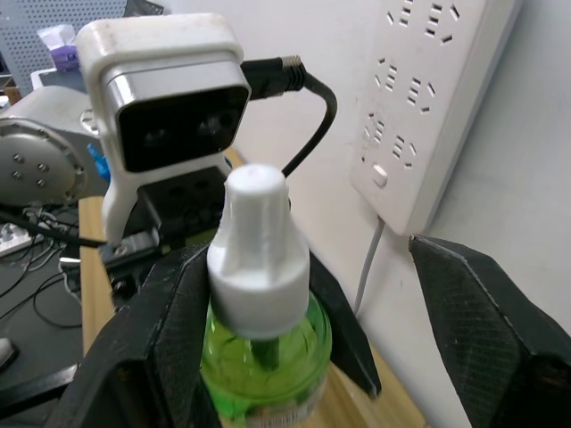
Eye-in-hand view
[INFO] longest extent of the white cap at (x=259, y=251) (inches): 1.8
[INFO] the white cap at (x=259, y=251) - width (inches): 1.1
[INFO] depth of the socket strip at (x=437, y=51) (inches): 7.7
